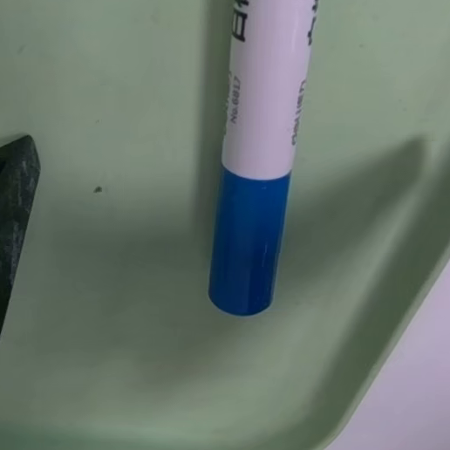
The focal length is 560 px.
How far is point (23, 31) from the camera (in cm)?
11.3
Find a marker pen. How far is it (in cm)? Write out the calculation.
Position in the image: (269, 36)
Edges: (229, 83), (303, 90)
Span in pixels = √((303 − 229)² + (90 − 83)²) = 74 px
True span ≈ 1.5 cm
Depth = focal length × true span ÷ span in pixels = 560 × 1.5 ÷ 74 = 11.4 cm
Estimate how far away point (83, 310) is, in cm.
14.9
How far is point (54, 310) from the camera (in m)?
0.148
